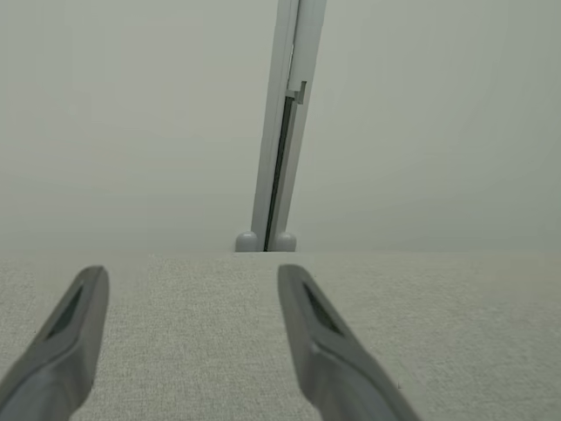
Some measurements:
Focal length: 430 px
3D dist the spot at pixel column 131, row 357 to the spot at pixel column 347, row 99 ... 59cm
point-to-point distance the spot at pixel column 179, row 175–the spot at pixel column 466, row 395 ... 54cm
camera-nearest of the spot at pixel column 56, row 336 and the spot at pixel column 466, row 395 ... The spot at pixel column 56, row 336
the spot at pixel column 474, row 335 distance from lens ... 35cm
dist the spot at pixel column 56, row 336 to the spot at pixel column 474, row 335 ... 34cm
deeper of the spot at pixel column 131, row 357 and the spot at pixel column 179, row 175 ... The spot at pixel column 179, row 175
